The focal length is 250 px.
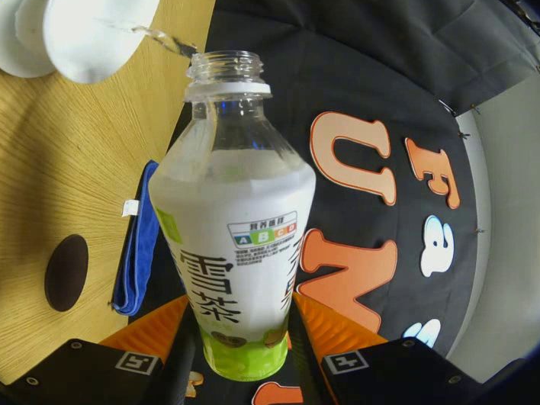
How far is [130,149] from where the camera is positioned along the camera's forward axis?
32.3 cm

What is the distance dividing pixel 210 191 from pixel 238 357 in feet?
0.360

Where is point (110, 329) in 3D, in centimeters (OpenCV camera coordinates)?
(-31.6, 31.1, 36.6)

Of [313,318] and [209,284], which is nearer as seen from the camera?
[209,284]

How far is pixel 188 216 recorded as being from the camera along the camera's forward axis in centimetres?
6.5

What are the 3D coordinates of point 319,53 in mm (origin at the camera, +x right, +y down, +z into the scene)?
(195, -587, 708)

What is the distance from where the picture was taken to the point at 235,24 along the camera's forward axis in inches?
23.26

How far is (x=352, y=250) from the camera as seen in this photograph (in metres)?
0.618

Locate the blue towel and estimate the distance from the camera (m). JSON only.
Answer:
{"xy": [139, 242], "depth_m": 0.427}

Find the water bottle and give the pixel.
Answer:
(234, 242)

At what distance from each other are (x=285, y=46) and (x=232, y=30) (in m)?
0.189

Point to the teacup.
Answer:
(104, 5)

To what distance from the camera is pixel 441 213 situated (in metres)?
0.818

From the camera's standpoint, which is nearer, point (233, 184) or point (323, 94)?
point (233, 184)

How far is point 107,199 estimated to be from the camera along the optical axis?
280 millimetres

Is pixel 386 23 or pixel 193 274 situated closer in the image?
pixel 193 274

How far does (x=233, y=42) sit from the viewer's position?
0.630m

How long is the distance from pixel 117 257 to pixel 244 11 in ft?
2.806

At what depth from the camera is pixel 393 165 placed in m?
0.764

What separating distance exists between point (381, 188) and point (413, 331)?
0.586 metres
